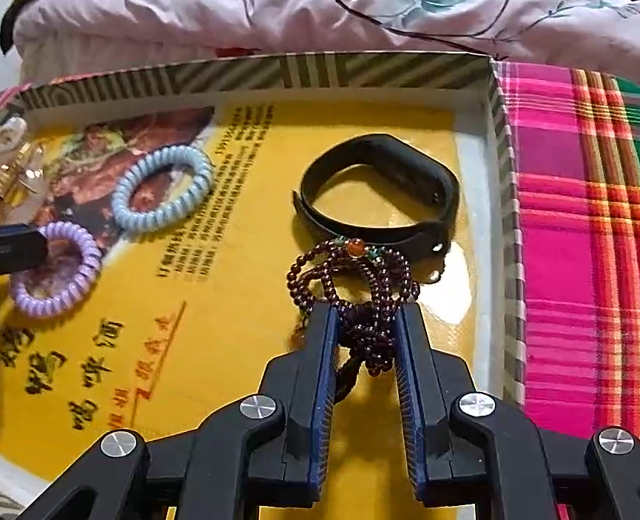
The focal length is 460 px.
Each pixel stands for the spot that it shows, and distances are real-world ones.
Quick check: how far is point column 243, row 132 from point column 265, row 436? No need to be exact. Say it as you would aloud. Nineteen centimetres.
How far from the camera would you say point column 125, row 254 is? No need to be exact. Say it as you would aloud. Twenty centimetres.
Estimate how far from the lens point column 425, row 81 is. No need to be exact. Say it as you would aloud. Twenty centimetres.
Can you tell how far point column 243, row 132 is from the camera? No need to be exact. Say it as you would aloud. Twenty-three centimetres.
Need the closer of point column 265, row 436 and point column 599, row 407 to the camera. Point column 265, row 436.
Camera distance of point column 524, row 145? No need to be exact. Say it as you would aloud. Twenty centimetres.
